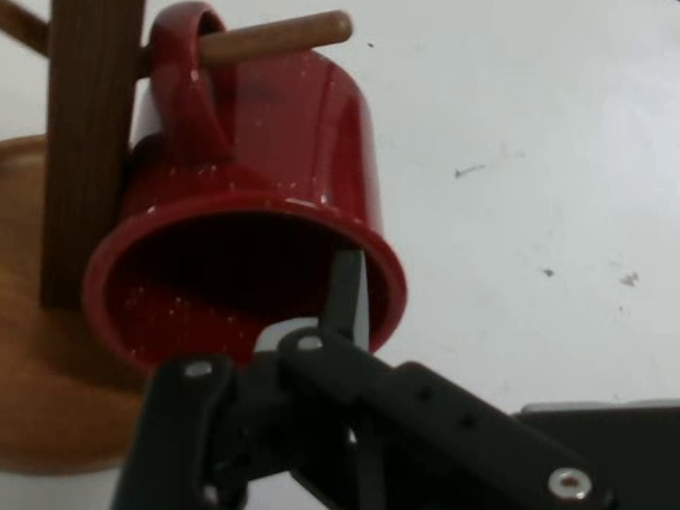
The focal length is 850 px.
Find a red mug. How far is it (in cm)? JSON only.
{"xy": [254, 185], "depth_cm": 24.7}
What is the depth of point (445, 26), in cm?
54.2
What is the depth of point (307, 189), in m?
0.252
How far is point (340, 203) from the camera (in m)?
0.256
